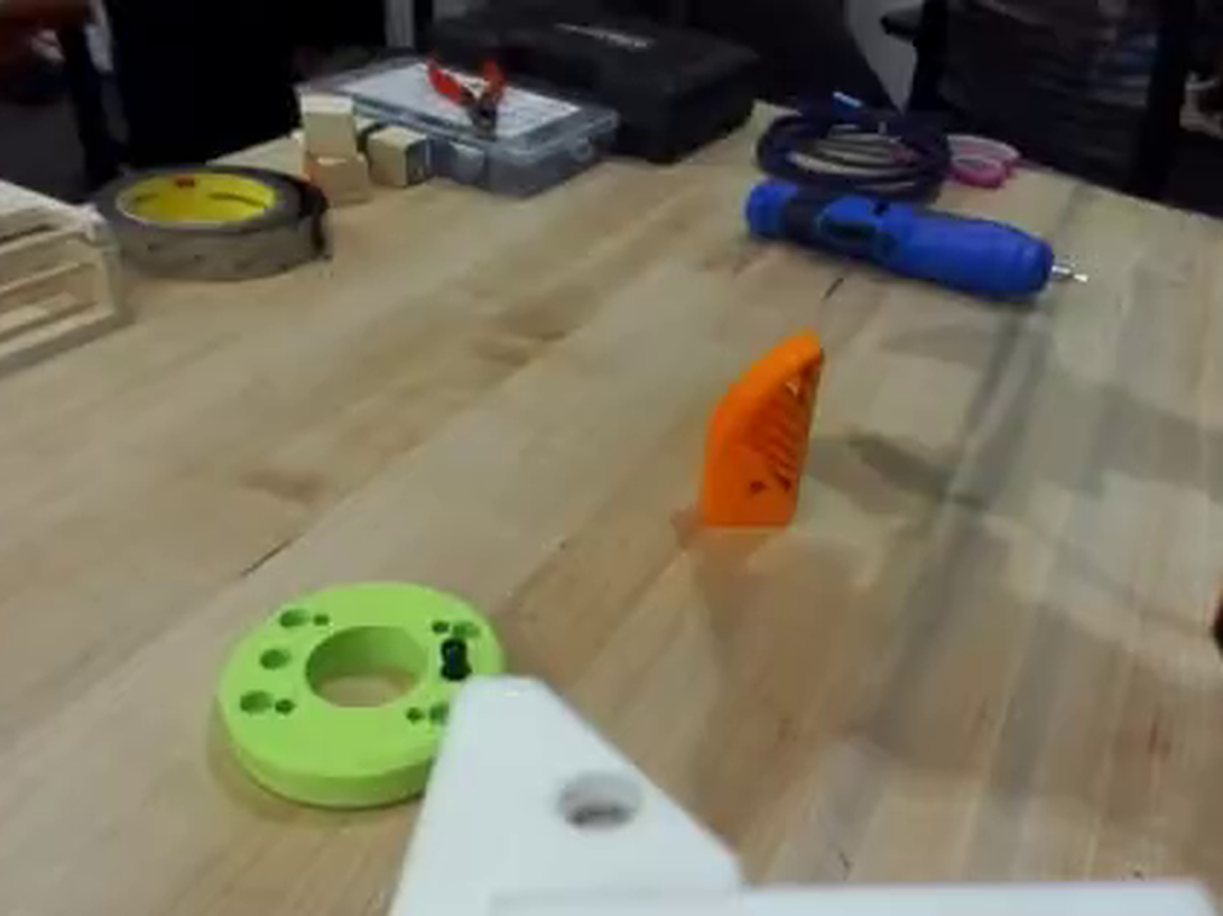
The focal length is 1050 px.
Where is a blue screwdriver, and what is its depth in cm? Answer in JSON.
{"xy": [972, 256], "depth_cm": 66.7}
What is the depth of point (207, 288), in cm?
57.1
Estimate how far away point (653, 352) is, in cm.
57.8
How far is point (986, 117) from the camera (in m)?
1.685
